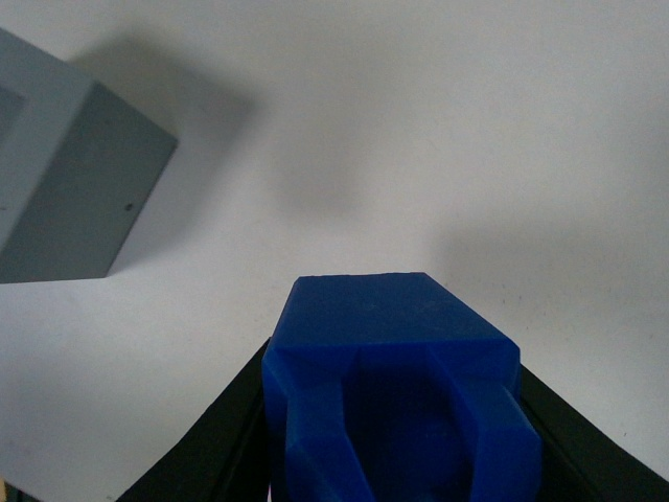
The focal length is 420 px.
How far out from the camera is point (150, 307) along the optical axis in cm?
24.9

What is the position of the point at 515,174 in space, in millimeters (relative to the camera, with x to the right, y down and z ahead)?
(108, -49, 247)

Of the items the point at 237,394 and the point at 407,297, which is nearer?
the point at 237,394

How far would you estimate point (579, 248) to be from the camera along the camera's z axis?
0.243 meters

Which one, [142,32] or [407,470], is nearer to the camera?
[407,470]

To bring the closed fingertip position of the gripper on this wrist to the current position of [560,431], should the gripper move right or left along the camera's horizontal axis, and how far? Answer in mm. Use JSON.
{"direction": "right", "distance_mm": 30}

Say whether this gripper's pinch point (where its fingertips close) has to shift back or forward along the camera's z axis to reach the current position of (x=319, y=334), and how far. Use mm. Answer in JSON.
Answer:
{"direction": "back", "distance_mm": 23}

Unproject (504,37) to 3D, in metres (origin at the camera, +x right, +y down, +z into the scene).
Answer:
(0.104, -0.134, 0.253)

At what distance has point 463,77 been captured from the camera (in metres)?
0.252

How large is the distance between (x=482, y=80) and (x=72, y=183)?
0.229 meters

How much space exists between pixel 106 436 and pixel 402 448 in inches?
9.48

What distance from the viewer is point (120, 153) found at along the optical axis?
20.4 centimetres

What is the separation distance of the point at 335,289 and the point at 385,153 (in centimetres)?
15.8

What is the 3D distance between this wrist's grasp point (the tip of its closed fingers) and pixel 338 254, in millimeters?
149

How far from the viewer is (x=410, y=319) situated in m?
0.085

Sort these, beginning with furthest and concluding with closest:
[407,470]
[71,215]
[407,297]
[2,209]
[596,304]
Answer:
[596,304], [71,215], [2,209], [407,297], [407,470]

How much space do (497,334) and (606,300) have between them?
0.210 meters

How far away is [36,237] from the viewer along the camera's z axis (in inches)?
6.96

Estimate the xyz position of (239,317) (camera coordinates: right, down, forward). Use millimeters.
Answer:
(-56, 36, 247)

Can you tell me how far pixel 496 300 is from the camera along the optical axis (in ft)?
0.796

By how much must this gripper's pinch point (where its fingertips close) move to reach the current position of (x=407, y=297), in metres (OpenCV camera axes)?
(0.010, -0.012, 0.003)

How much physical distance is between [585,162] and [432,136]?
0.304ft

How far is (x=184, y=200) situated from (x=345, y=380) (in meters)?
0.210

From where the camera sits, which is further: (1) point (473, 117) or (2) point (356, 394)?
(1) point (473, 117)

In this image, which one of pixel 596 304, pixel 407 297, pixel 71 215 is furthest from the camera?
pixel 596 304

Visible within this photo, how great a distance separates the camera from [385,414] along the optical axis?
0.235 feet

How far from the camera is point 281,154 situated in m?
0.252
